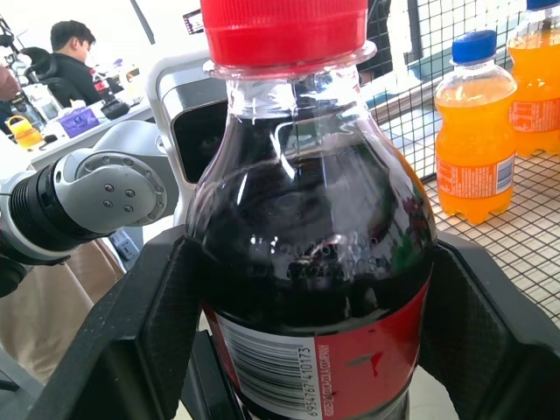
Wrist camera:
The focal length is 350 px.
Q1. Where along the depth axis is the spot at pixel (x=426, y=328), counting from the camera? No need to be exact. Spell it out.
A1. eight centimetres

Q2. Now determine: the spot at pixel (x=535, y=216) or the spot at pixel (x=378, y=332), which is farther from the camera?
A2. the spot at pixel (x=535, y=216)

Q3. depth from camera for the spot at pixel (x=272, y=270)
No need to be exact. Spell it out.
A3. seven centimetres

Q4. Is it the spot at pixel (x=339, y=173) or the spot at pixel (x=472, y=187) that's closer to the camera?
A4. the spot at pixel (x=339, y=173)

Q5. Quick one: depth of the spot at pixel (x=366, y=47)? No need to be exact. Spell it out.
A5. seven centimetres

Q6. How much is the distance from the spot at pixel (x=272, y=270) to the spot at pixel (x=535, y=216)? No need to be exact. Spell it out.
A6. thirty-three centimetres

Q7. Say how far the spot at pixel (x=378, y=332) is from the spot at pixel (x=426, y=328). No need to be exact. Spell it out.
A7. two centimetres

